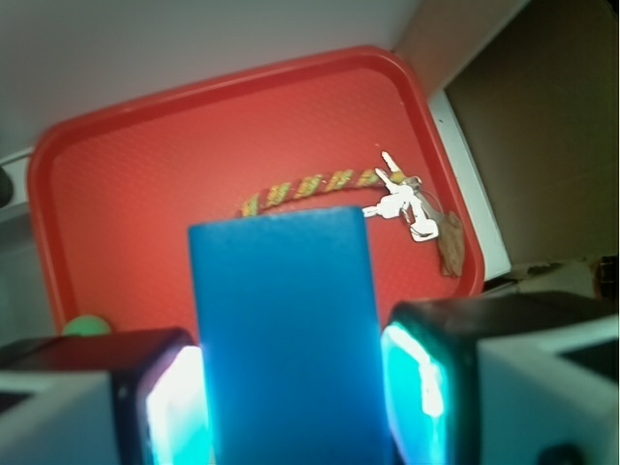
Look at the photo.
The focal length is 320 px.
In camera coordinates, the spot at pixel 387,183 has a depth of 32 cm.
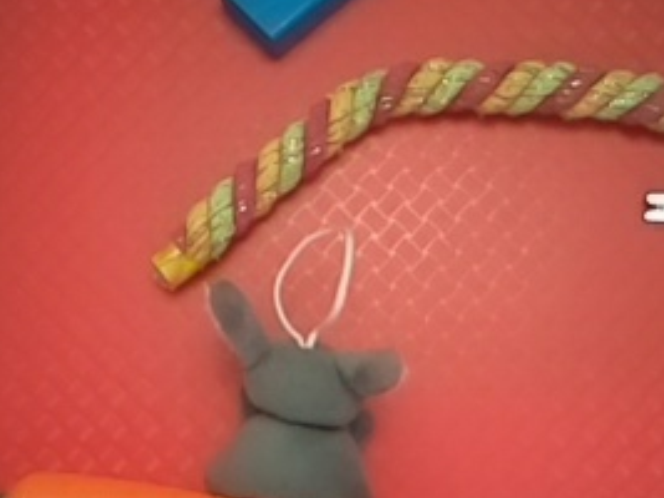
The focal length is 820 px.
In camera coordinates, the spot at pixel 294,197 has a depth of 29 cm.
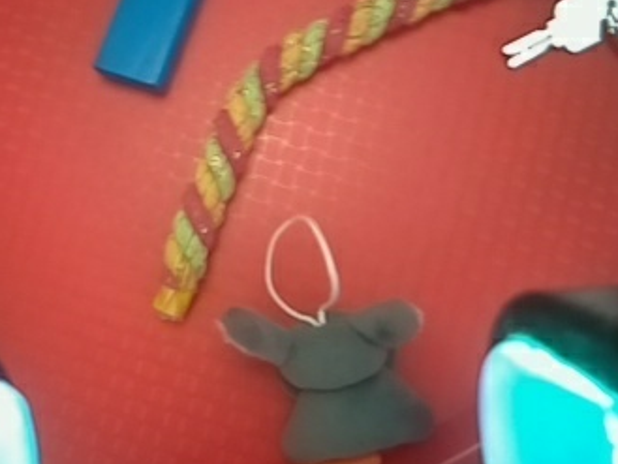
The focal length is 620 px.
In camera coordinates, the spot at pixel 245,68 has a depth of 25 cm.
